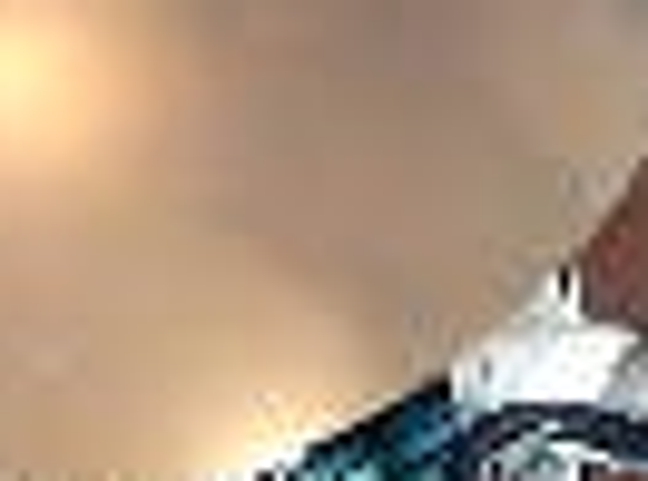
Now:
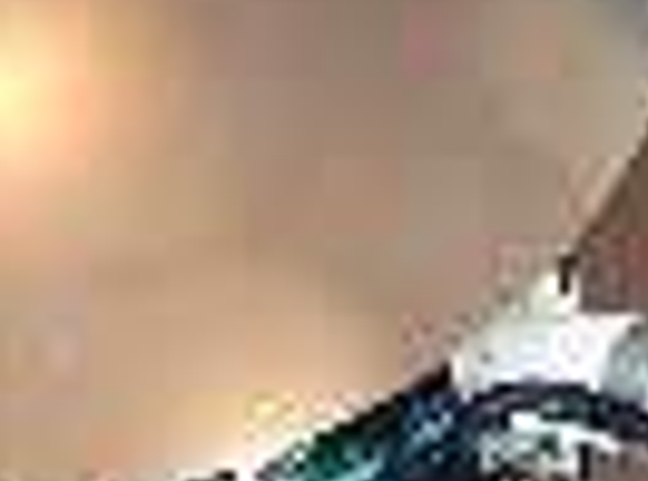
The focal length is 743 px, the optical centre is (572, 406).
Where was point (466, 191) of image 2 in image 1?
[474, 197]
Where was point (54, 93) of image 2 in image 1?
[55, 92]
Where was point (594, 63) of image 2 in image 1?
[608, 62]
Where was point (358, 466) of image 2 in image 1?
[350, 475]
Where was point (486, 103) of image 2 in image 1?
[497, 107]
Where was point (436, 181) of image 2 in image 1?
[445, 186]
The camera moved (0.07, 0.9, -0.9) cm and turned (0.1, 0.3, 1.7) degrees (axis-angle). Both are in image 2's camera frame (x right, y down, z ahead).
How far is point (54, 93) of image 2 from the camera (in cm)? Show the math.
In image 1: (55, 92)
Lens distortion: too large to triangulate
Estimated depth ≈ 25.9 cm
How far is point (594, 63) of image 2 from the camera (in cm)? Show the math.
In image 1: (608, 62)
Lens distortion: too large to triangulate
Estimated depth ≈ 48.6 cm
